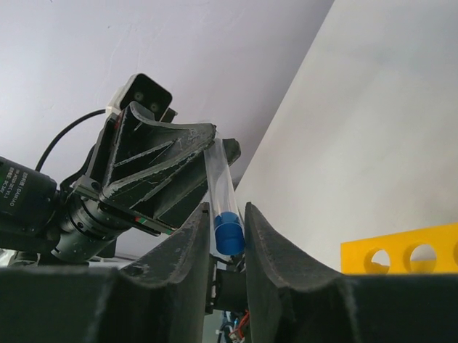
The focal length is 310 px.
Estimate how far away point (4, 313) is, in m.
0.031
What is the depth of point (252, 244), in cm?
10.1
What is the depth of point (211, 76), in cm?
65.2
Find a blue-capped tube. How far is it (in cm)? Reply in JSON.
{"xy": [224, 214], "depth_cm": 13.4}
